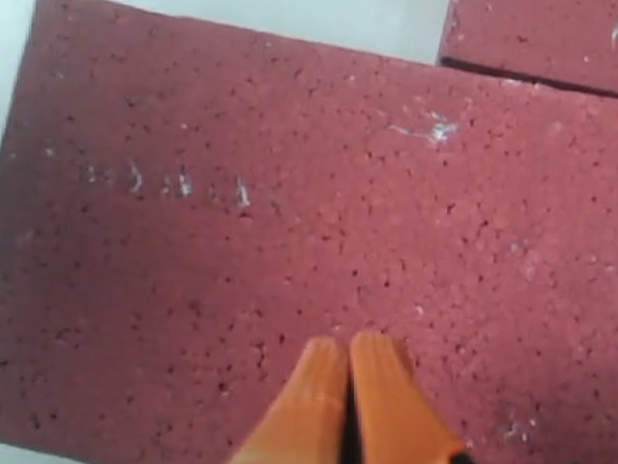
Prompt: What depth does the camera see the spot at (565, 277) at in inches? Just the number.
Response: 6.9

Prompt: Please tell me the depth of the spot at (301, 339) as seen from the camera. Use inches. Just the number.
Response: 7.2

Prompt: is the spot at (174, 77) further away than 3 inches from cam
Response: Yes

